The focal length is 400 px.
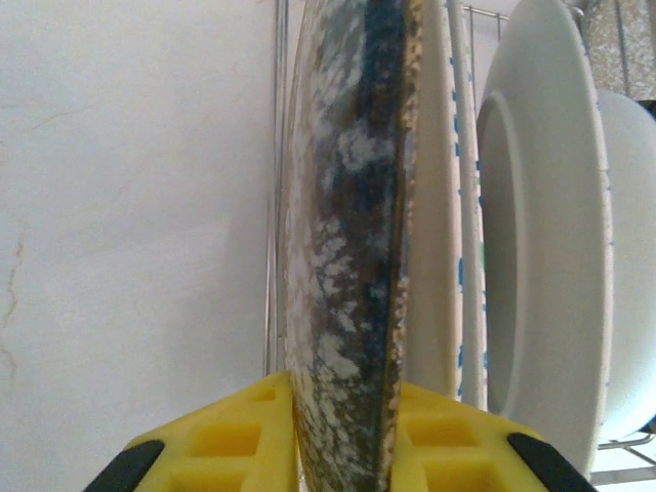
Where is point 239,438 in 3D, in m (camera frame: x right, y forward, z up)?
(-0.016, 0.071, -0.034)

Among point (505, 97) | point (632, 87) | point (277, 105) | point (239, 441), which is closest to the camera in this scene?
point (239, 441)

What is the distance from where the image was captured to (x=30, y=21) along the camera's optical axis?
0.923 feet

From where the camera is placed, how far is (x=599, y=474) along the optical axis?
0.375 m

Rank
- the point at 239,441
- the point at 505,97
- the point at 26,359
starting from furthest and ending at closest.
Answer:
the point at 26,359, the point at 505,97, the point at 239,441

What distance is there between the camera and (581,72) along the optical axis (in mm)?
112

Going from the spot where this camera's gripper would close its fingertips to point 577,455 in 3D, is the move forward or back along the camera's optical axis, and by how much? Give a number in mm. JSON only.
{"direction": "forward", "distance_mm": 21}

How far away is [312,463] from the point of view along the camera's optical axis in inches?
2.71

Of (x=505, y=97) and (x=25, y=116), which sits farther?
(x=25, y=116)

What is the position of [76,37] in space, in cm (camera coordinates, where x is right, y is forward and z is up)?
(-18.2, 28.8, 15.0)

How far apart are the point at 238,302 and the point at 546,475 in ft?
0.860

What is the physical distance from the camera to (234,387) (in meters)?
0.289

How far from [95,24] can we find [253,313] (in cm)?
24.3

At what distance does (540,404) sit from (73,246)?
0.934 feet

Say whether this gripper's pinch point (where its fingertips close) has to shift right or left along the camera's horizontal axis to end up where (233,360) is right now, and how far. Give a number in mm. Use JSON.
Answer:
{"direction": "left", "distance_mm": 71}

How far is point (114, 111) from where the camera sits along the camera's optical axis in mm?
289

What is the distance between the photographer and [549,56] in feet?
0.411

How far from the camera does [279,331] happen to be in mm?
300

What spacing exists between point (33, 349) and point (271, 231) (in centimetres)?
17.4

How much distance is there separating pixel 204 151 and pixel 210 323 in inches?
5.06

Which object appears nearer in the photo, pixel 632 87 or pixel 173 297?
pixel 173 297

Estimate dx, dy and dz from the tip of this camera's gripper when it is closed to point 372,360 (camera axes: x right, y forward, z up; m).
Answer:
(0.004, -0.041, 0.020)

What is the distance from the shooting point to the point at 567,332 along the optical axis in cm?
11.4

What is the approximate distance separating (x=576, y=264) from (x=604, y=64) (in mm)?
423

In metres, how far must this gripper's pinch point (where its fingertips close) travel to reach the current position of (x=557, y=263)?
0.076

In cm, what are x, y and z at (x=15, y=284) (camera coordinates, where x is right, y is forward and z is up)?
(-20.3, 25.9, -2.5)

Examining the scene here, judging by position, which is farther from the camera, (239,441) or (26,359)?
(26,359)
